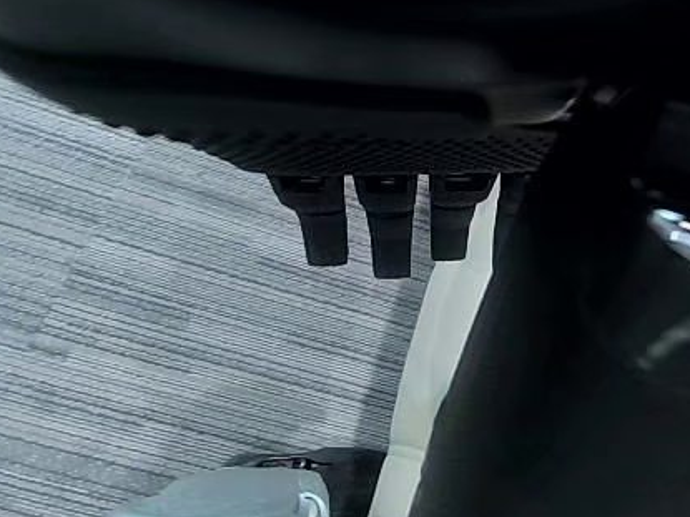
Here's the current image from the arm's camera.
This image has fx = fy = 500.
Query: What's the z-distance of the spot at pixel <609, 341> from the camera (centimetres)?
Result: around 5.8cm
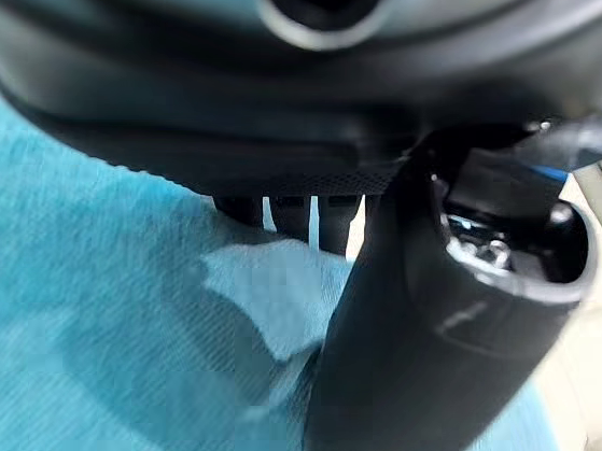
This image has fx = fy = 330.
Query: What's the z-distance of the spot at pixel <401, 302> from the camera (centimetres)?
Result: around 6.7cm
